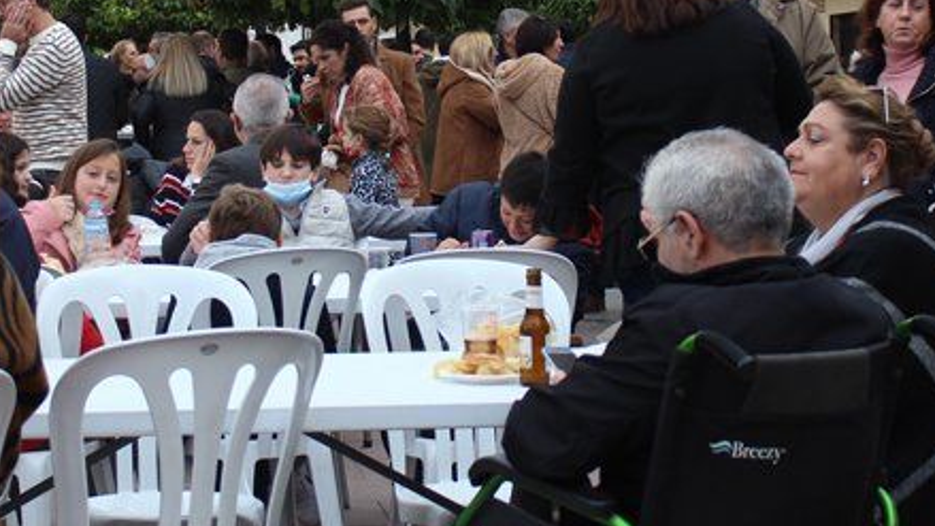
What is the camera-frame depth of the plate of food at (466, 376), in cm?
461.3
